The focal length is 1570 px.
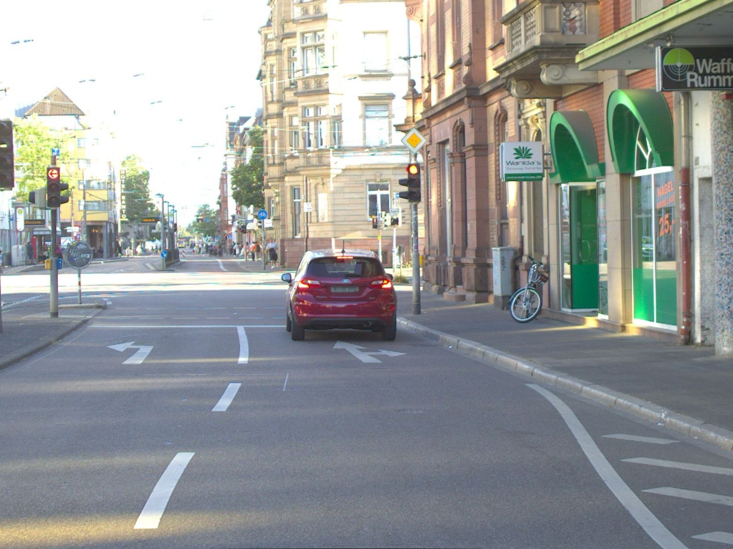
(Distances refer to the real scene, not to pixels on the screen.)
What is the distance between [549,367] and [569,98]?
9560 millimetres

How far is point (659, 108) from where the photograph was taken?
21830mm

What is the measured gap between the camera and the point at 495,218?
115ft

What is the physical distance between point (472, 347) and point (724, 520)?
1453 centimetres

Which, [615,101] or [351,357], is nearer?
[351,357]

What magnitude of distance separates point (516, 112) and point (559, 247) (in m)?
5.14

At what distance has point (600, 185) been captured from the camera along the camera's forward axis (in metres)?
27.3

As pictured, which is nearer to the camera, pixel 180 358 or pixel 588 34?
pixel 180 358

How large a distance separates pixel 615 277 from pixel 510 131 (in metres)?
9.51

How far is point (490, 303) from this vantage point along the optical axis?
115 feet

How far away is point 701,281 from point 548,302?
7.81 meters

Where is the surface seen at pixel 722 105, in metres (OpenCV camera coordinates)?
(4.56, -2.15, 20.17)

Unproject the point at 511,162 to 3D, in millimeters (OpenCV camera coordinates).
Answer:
(3175, -2442, 34308)

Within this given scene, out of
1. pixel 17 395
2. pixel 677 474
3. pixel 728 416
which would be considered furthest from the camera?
pixel 17 395

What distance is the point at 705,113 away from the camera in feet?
68.5

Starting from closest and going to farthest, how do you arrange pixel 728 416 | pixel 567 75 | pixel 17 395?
pixel 728 416 < pixel 17 395 < pixel 567 75

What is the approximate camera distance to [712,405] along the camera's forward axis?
14.4m

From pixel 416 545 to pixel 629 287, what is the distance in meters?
16.6

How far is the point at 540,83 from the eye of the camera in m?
27.3

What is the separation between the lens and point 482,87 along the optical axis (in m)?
35.1

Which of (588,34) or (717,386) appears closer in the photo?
(717,386)

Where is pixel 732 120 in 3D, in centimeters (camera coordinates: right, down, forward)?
(434, -181, 1867)

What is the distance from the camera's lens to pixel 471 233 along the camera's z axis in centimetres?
3807
